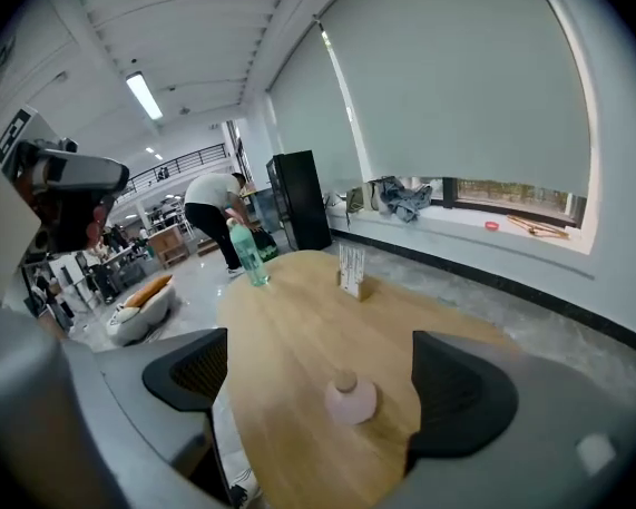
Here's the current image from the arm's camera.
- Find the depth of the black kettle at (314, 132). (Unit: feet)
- Not in frame.
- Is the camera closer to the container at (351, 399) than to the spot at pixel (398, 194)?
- Yep.
